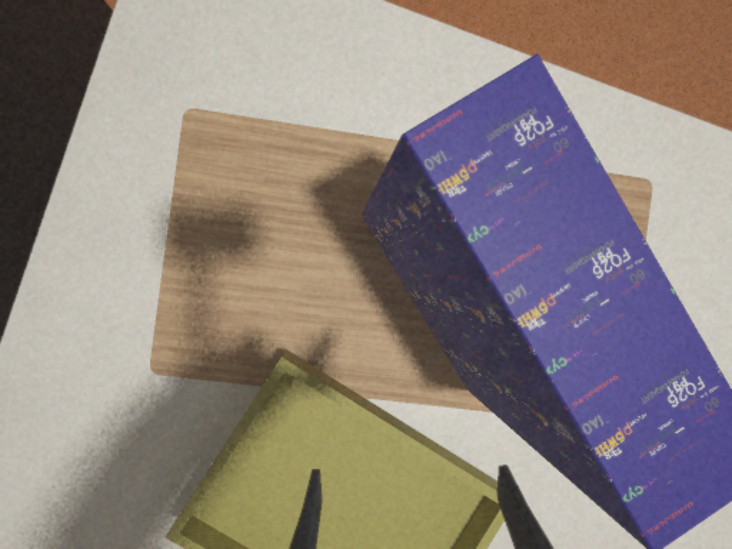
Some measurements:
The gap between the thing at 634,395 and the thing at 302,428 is 55 millimetres.
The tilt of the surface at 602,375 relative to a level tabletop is 0 degrees.
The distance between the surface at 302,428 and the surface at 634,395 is 284 millimetres.
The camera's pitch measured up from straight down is 4 degrees.
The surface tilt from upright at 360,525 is 90 degrees.
